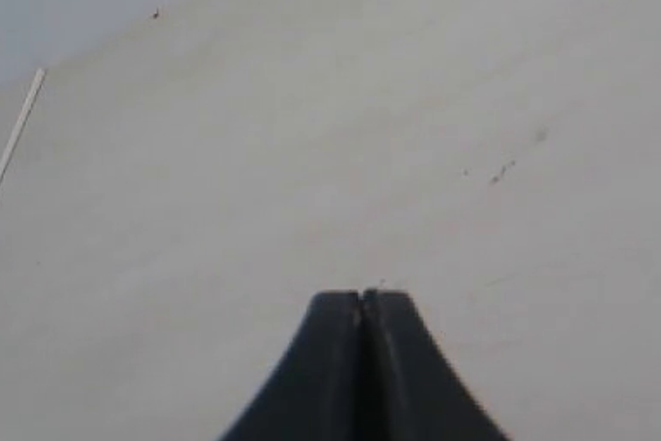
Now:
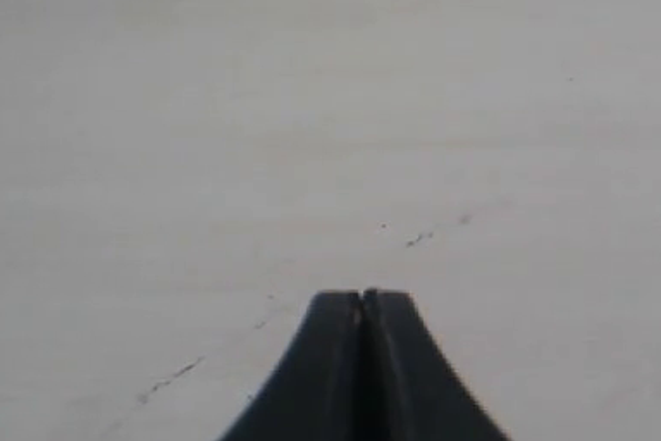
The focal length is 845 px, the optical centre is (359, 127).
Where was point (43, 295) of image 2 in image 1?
[182, 356]
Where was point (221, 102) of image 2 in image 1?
[280, 119]
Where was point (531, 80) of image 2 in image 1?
out of view
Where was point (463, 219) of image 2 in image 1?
[536, 137]
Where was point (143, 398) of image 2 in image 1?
hidden
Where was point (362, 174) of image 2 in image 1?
[427, 133]
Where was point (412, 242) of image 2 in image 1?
[493, 178]
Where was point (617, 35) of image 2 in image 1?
out of view
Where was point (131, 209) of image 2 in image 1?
[232, 249]
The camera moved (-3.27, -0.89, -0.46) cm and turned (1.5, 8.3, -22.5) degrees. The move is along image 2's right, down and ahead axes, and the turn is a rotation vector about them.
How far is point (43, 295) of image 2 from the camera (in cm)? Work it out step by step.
Match in image 1: (182, 356)
Lens distortion: small
Without the rotation = (182, 356) rotated by (-1.5, -8.3, 22.5) degrees = (-34, 277)
Disparity in x = -34 - 43 = -77 px
Pixels from centre = -34 - 359 = -393 px
Depth = (focal length × move right - pixels from centre × move ahead) / disparity = (845 × (-3.27) - (-393) × (-0.46)) / (-77) = (-2763.15 - 180.78) / (-77) = -2943.93 / (-77) = 38.2 cm
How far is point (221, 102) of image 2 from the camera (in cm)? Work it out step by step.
Match in image 1: (280, 119)
Lens distortion: small
Without the rotation = (280, 119) rotated by (-1.5, -8.3, 22.5) degrees = (162, 86)
Disparity in x = 162 - 221 = -59 px
Pixels from centre = 162 - 359 = -197 px
Depth = (focal length × move right - pixels from centre × move ahead) / disparity = (845 × (-3.27) - (-197) × (-0.46)) / (-59) = (-2763.15 - 90.62) / (-59) = -2853.77 / (-59) = 48.4 cm
